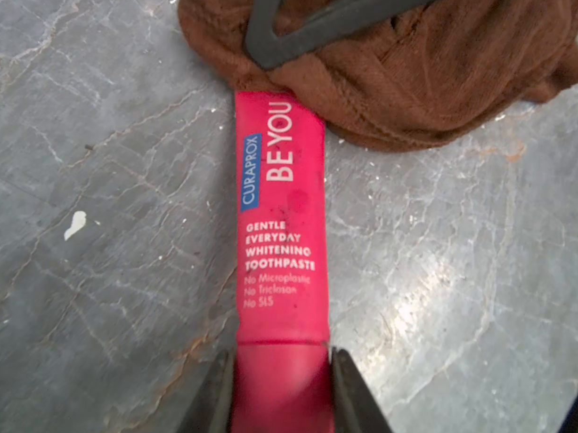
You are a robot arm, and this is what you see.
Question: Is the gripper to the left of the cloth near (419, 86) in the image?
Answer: Yes.

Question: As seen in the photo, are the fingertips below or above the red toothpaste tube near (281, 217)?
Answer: Below.

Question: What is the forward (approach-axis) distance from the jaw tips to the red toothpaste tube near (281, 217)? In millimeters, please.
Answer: 24 mm.

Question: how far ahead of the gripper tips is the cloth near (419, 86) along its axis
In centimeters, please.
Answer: 8.0 cm.

